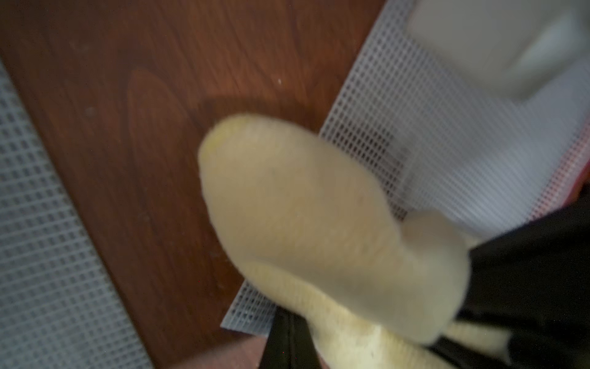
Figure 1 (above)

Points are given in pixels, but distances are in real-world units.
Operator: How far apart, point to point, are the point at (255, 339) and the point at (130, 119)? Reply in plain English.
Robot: Roughly 3.9 in in a straight line.
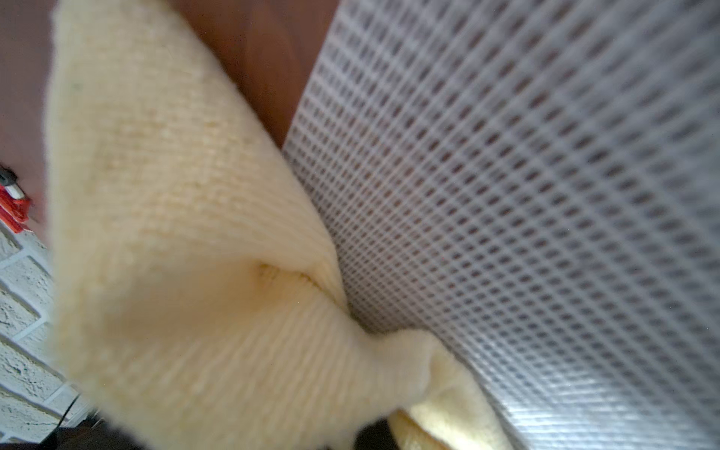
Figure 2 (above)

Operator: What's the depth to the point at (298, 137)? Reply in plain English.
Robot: Looks like 2.5 in.
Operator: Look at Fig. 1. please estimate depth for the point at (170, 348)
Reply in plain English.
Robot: The camera is 3.3 in from the point at (170, 348).
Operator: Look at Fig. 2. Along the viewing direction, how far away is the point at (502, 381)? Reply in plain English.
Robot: It's roughly 3.3 in from the lens.
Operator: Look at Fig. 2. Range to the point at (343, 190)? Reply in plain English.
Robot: The point at (343, 190) sits about 2.7 in away.
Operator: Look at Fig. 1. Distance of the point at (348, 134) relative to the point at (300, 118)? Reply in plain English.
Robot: Around 0.9 in.
